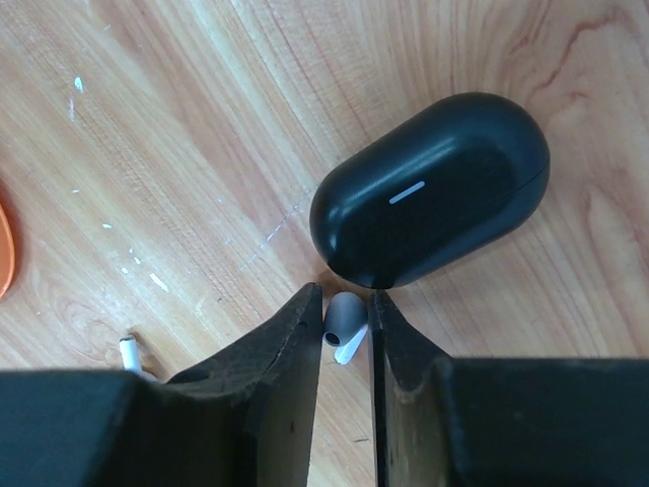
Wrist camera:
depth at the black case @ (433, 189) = 0.105 m
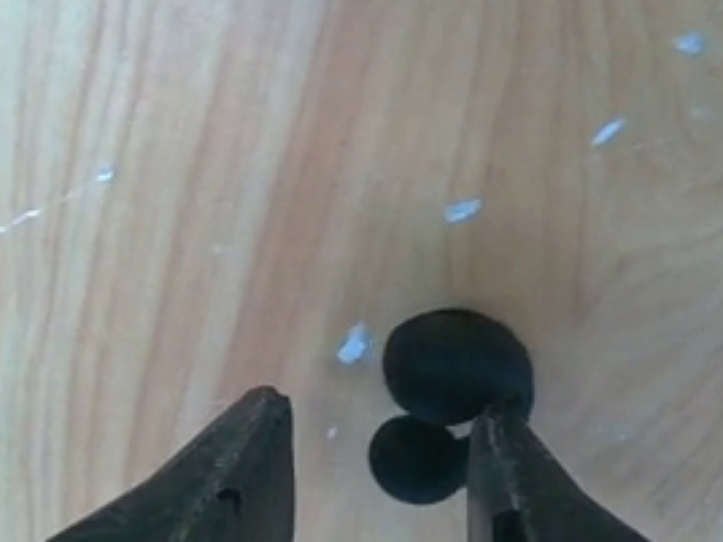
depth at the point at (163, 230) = 0.158 m
